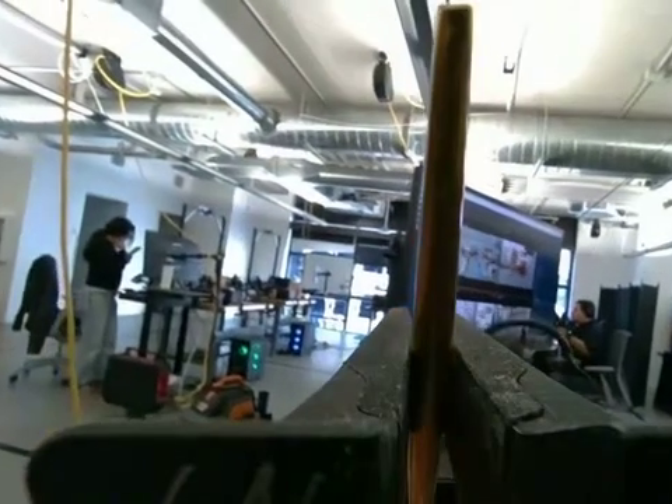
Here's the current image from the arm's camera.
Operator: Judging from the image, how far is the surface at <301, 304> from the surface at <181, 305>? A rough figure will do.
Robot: 1.6 meters
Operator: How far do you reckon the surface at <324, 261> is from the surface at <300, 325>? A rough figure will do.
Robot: 0.8 meters
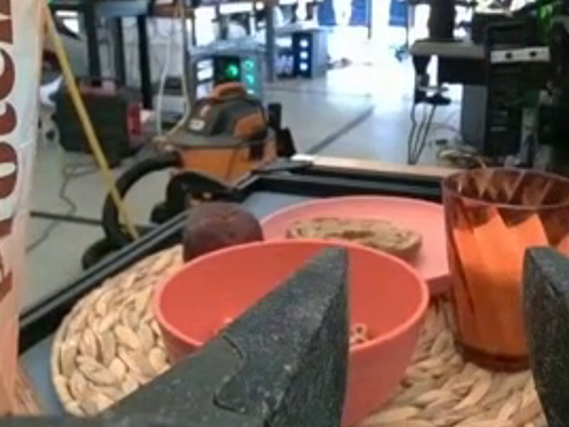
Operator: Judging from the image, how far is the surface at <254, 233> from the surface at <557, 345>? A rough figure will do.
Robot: 0.4 meters
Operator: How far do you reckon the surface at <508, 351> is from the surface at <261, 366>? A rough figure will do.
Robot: 0.4 meters
